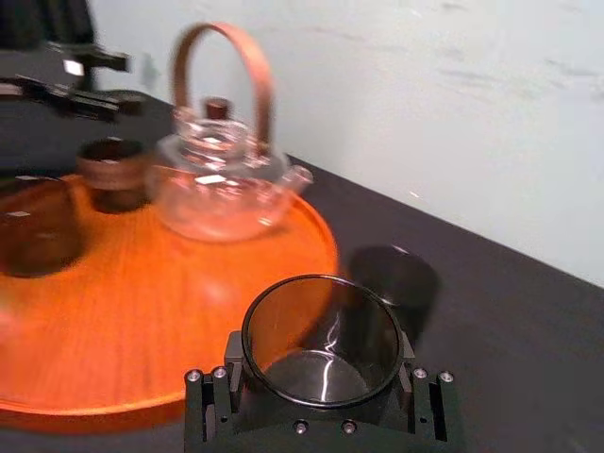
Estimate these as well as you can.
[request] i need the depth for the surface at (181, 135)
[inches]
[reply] Approximately 13.8in
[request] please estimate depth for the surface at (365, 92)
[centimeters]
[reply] Approximately 47.7cm
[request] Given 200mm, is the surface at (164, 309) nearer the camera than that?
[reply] Nope
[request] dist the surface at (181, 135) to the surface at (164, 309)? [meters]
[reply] Approximately 0.165m
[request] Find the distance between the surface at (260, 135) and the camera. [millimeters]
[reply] Approximately 320mm
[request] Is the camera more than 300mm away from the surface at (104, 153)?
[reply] Yep
